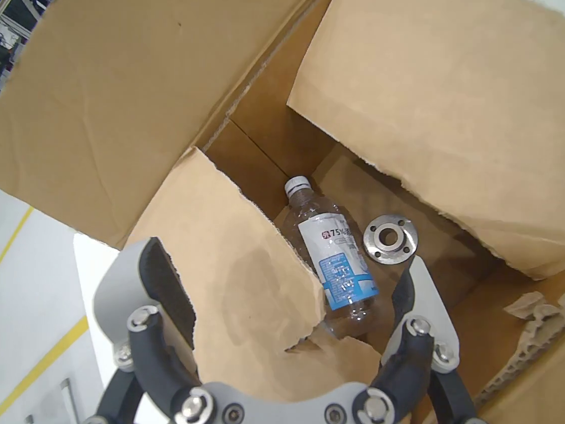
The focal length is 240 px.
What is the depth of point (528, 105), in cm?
11.6
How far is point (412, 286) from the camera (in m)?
0.102
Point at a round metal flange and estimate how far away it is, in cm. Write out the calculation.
Position in the image: (391, 238)
Opposite edges: (363, 240), (417, 240)
Apparent size = 417 - 363 = 54 px
True size ≈ 5.7 cm
Depth = focal length × true size / apparent size = 240 × 5.7 / 54 = 25.3 cm
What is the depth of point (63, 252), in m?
1.669
